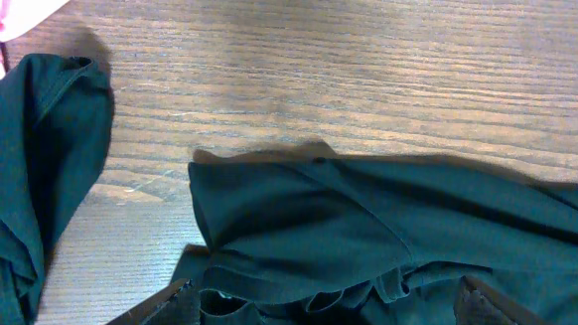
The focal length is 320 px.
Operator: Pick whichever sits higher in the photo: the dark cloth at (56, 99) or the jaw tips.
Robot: the dark cloth at (56, 99)
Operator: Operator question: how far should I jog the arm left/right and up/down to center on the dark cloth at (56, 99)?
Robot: left 6.4 in, up 1.2 in
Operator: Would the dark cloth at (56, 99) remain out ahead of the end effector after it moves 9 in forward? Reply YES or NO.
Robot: NO
